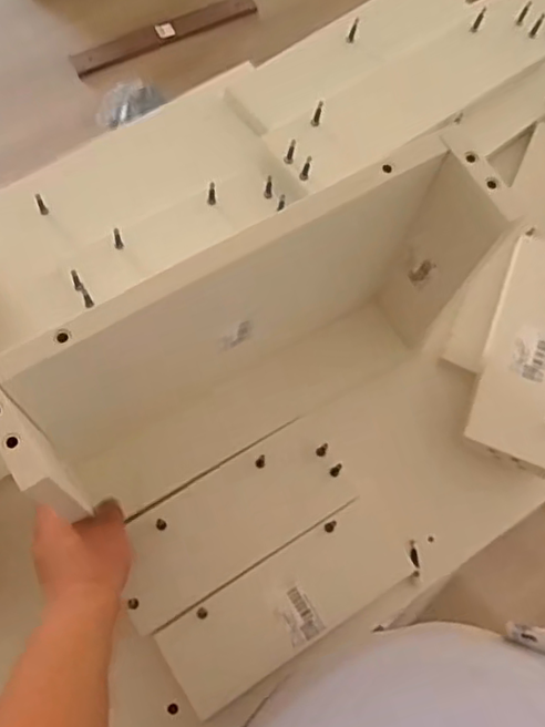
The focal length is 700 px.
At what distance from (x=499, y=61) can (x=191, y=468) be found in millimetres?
633

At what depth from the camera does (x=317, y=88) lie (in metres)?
0.843

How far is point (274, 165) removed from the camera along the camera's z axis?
2.560ft

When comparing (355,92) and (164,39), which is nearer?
(355,92)

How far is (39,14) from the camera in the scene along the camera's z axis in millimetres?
2090

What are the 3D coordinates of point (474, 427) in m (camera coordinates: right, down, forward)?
(0.198, 0.063, 0.688)

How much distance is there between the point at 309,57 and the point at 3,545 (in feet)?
2.179

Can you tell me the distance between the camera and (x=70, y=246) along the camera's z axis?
0.758m

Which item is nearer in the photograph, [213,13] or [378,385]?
[378,385]

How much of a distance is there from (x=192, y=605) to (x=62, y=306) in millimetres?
323

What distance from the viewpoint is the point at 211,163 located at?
0.805 metres

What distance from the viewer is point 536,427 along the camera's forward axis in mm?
694

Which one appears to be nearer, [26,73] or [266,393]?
[266,393]

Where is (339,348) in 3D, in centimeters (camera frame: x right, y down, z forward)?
(7.6, -1.6, 79.8)

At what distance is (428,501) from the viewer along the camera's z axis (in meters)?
0.711

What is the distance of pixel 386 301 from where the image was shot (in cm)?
75.5

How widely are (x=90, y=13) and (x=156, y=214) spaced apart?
166.5cm

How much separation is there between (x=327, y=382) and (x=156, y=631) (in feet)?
1.077

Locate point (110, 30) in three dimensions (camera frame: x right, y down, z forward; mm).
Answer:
(-486, -991, 2122)

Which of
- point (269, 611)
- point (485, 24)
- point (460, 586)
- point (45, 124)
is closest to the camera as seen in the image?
point (269, 611)

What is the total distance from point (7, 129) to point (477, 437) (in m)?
1.689

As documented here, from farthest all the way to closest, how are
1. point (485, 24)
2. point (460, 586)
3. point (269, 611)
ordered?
1. point (460, 586)
2. point (485, 24)
3. point (269, 611)

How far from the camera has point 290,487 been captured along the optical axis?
679 mm
